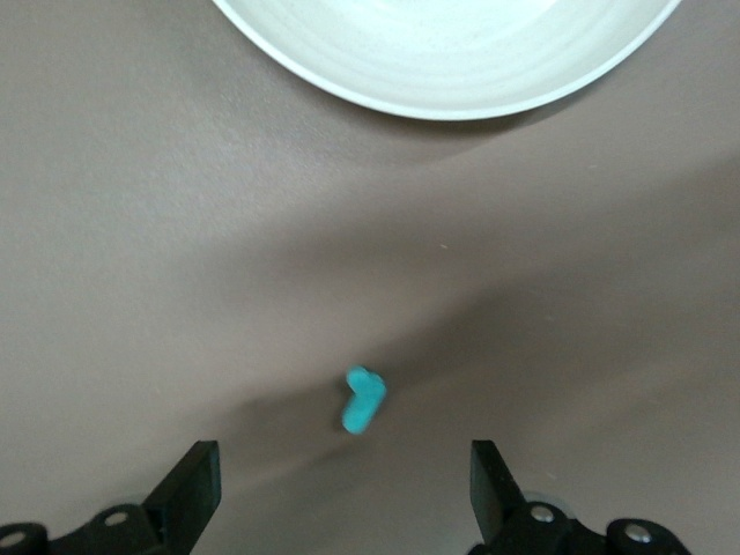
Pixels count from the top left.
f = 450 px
- Along the hand's up/down axis, how far is the plate at (412, 58) from the gripper's pointing line? No need to be exact. Reply in plain English.
- Viewed through the wrist-mounted camera, the plate at (412, 58) is displaced vertically from the gripper's boresight by 6 inches up.
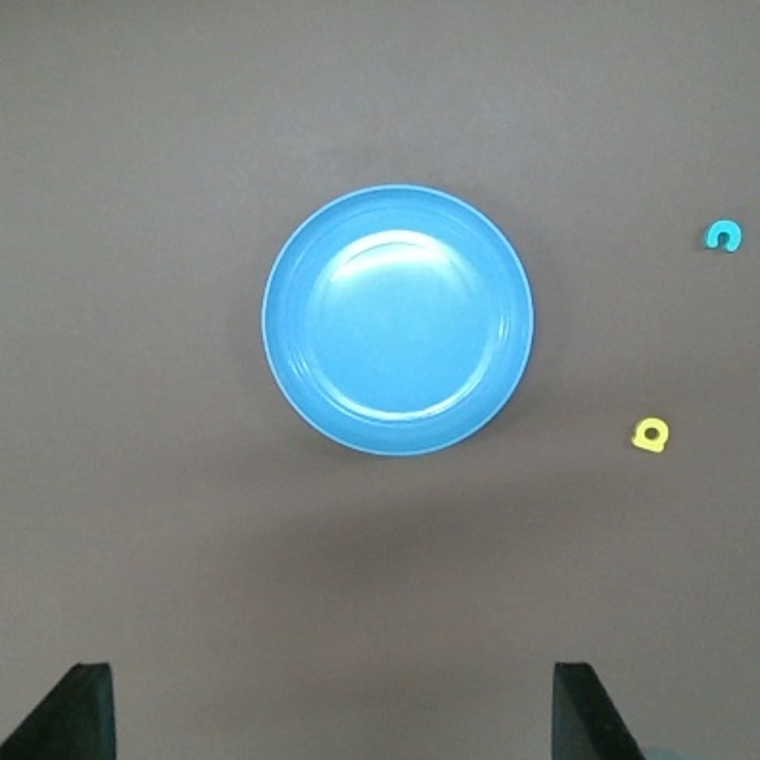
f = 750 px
- Along the hand's up/down axis, how far is the blue plate at (400, 308) from the gripper's pointing line? No need to be exact. Reply in plain English.
- Viewed through the wrist-mounted camera, the blue plate at (400, 308) is displaced vertically from the gripper's boresight by 4 inches up.
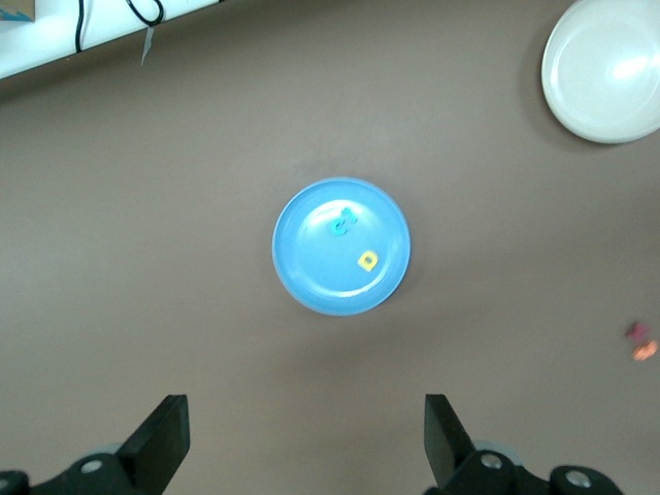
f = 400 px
- Along the hand's up/down axis, how far is the blue plate at (342, 234) from the gripper's pointing line? No need to be exact. Reply in plain English.
- Viewed through the wrist-mounted camera, the blue plate at (342, 234) is displaced vertically from the gripper's boresight by 2 inches up.
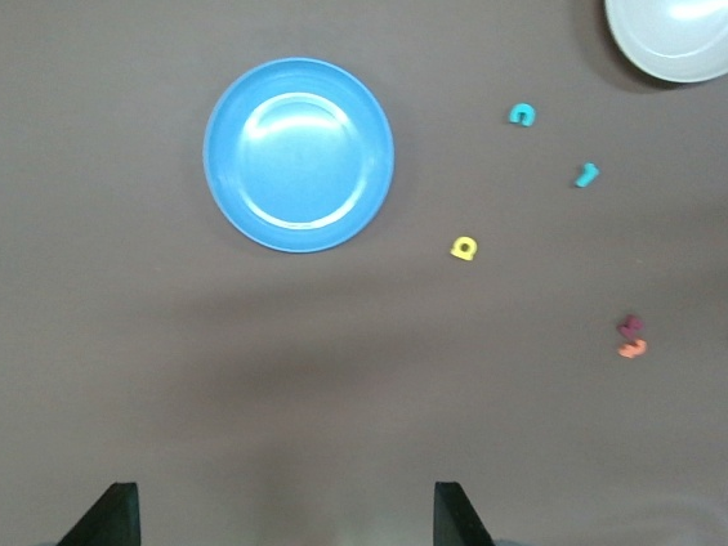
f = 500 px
- Along the hand's up/down axis, how far is the blue plate at (299, 138) from the gripper's pointing line? No need to be exact. Reply in plain English.
- Viewed through the wrist-mounted camera, the blue plate at (299, 138) is displaced vertically from the gripper's boresight by 8 inches up.
